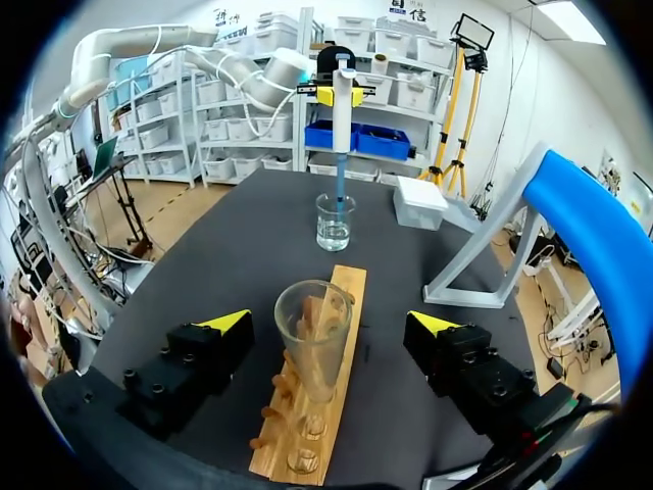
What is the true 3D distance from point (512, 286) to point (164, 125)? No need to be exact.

146 inches

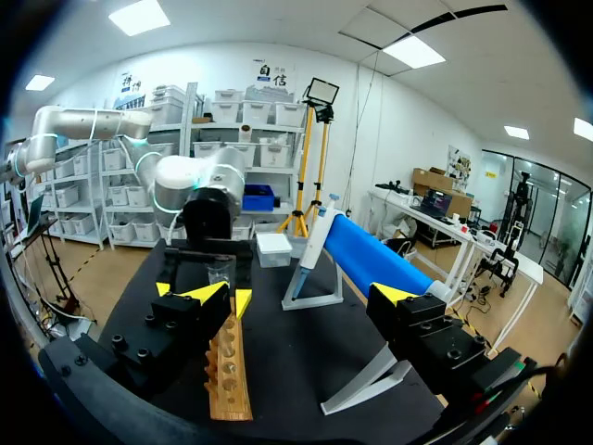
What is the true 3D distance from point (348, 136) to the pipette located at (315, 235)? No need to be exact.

97 inches

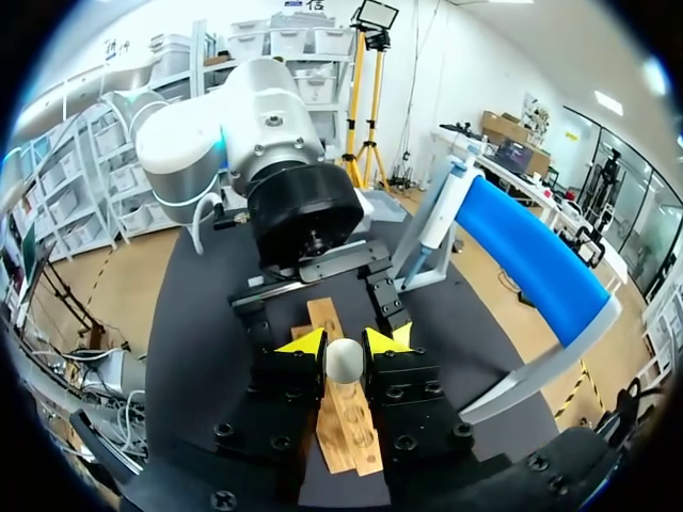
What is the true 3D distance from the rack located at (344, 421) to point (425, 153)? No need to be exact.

114 inches

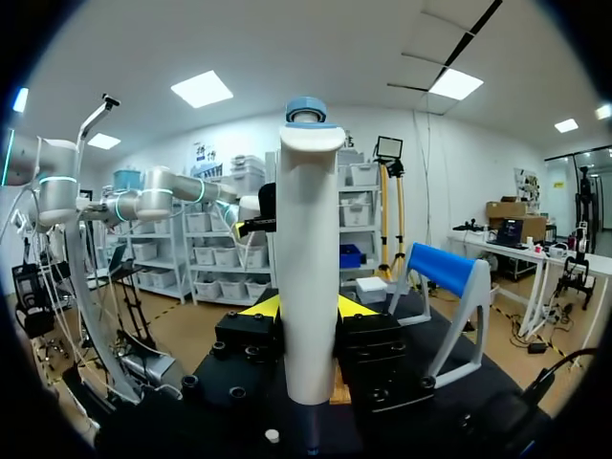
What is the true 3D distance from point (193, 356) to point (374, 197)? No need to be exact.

101 inches

